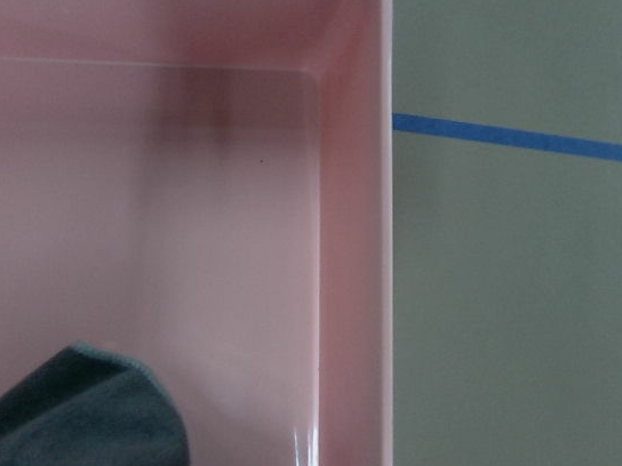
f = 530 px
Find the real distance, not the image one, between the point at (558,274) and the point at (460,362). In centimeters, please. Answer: 8 cm.
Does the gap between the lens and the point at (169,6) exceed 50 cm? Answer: No.
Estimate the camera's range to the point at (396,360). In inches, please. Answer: 12 in.
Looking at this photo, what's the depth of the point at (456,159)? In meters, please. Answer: 0.31 m.
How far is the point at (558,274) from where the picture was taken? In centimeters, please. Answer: 32 cm.
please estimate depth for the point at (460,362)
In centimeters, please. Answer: 31 cm.
